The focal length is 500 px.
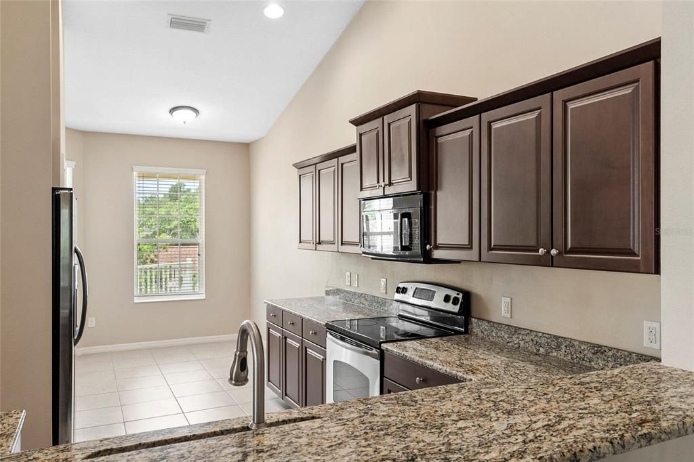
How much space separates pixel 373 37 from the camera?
4.17m

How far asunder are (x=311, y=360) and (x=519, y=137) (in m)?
2.29

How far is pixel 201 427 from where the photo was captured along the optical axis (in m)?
1.17

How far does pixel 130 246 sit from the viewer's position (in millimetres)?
6500

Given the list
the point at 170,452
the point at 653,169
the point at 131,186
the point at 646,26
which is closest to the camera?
the point at 170,452

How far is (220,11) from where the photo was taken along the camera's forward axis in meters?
4.06

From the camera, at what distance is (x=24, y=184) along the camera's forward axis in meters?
2.39

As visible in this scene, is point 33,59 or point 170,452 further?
point 33,59

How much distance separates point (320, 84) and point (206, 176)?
2662mm

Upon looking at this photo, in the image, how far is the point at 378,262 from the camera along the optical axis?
4090 mm

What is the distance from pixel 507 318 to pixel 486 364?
0.53 meters

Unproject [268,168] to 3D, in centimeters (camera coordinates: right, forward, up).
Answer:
(-101, 645, 80)

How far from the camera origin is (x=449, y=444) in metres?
0.97

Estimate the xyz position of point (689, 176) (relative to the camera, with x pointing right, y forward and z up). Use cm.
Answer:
(108, 158, 17)

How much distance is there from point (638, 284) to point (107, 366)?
553 centimetres

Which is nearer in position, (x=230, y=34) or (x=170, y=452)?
(x=170, y=452)

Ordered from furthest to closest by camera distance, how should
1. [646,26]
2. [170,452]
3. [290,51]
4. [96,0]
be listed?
[290,51]
[96,0]
[646,26]
[170,452]

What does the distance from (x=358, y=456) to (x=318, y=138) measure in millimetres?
4350

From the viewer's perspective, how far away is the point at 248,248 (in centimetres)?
717

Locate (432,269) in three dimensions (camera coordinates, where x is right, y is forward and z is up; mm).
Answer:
(578, 3422, -260)

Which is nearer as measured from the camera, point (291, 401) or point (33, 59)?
point (33, 59)

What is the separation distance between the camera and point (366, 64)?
425cm

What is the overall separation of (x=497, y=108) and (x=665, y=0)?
2.57 feet
